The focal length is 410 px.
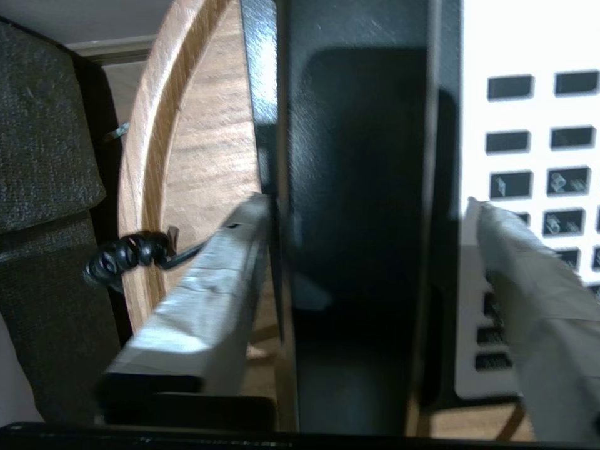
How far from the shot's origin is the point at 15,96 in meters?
0.52

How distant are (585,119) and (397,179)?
87 millimetres

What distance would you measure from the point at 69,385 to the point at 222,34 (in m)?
0.59

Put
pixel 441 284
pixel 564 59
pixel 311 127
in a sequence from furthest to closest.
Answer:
pixel 441 284 → pixel 564 59 → pixel 311 127

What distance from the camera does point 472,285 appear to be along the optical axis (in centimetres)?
14.3

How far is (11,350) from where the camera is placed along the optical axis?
0.49 metres

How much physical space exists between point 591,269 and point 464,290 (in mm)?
48

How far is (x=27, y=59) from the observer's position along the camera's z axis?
555 millimetres

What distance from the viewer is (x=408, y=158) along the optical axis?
0.267 ft

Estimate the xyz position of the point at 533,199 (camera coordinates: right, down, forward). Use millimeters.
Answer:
(81, -9, 131)

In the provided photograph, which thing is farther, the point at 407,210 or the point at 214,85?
the point at 214,85

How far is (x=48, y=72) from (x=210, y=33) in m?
0.54

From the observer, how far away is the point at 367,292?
3.52 inches

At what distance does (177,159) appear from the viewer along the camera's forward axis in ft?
0.60

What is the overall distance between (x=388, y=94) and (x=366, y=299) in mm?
44

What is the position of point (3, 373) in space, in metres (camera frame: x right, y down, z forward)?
(-0.330, 0.166, 0.471)

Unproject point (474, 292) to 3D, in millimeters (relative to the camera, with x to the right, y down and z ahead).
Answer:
(65, 25, 144)

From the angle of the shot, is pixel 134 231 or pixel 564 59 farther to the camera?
pixel 134 231

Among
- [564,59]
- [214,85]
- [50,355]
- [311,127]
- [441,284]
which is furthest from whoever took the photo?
[50,355]

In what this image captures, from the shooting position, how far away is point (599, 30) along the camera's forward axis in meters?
0.12

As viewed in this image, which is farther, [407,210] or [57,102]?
[57,102]

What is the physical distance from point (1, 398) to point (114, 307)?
1.182 feet

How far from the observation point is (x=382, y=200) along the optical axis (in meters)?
0.08
